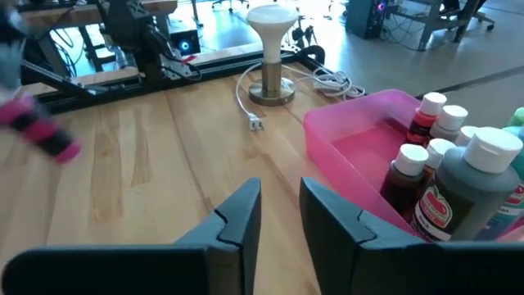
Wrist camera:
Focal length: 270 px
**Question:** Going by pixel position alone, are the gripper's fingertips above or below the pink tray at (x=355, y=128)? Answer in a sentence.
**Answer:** In the picture, the gripper's fingertips are below the pink tray at (x=355, y=128).

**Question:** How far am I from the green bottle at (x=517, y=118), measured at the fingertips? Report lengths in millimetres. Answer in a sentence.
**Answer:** Measured at the fingertips, my distance to the green bottle at (x=517, y=118) is 280 mm.

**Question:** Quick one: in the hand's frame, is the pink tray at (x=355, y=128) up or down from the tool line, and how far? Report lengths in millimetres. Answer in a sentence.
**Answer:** The gripper's vertical error to the pink tray at (x=355, y=128), expressed in its own frame, is 75 mm down.

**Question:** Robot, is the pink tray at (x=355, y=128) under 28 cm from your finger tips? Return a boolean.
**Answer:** False

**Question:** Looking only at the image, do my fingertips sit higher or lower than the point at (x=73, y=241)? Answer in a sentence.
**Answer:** The fingertips are higher in the image.

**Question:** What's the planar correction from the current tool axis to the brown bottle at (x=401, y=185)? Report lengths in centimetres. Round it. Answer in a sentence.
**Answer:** The in-plane displacement from the gripper axis to the brown bottle at (x=401, y=185) amounts to 14 cm to the right and 8 cm down.

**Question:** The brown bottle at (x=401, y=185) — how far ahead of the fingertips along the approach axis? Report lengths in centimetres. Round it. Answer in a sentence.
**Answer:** Along the tool axis, the brown bottle at (x=401, y=185) sits beyond the tool tip by 15 cm.

